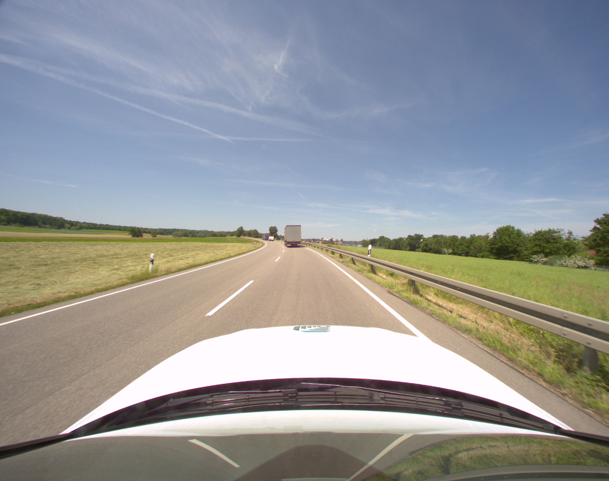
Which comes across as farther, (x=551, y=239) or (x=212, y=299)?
(x=551, y=239)

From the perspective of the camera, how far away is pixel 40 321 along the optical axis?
180 inches

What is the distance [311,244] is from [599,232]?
55.1 metres

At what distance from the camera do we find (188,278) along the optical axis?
9.75 m

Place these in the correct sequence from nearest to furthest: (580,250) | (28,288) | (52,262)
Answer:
(28,288)
(52,262)
(580,250)

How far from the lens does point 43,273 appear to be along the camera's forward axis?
15.0m

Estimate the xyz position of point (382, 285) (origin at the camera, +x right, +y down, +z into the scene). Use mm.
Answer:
(2402, 1484, 7468)

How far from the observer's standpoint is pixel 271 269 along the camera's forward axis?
11.9m

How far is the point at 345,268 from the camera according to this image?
11863mm

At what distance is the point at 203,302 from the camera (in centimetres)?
584

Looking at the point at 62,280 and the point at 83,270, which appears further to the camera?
the point at 83,270

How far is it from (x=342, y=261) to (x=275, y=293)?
9035mm

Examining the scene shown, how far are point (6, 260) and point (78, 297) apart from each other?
79.7 ft

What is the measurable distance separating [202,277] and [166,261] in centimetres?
1576

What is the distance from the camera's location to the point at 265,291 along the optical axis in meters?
6.85

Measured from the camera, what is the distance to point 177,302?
5822 millimetres

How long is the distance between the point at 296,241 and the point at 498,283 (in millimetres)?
30469

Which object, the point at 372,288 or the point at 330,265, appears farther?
the point at 330,265

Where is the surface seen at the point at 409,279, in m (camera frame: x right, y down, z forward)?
(2.95, 1.17, 6.70)

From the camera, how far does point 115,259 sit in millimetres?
24995

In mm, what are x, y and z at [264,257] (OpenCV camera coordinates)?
(-4107, 1626, 21012)

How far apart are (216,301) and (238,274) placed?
4.72 m

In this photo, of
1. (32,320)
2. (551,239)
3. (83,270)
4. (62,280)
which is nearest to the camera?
(32,320)
